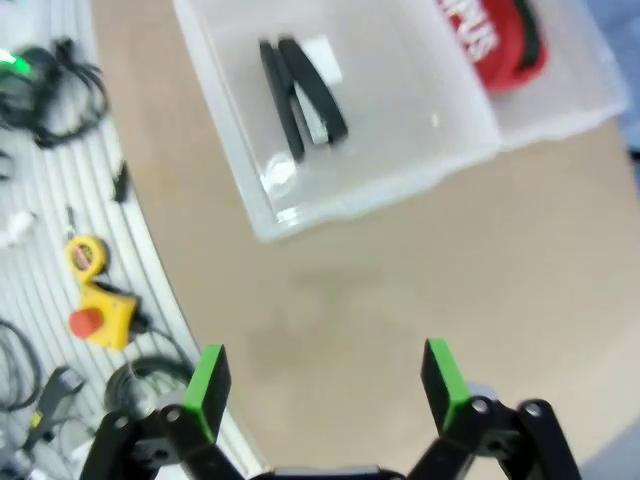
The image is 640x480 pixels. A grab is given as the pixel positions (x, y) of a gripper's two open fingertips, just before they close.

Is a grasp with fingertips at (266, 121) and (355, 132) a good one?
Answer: Yes

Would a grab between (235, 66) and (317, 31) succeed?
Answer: No

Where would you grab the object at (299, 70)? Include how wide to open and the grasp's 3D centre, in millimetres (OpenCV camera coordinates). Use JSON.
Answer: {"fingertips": [[264, 111], [334, 86]], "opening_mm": 71, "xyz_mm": [-20, -141, 327]}

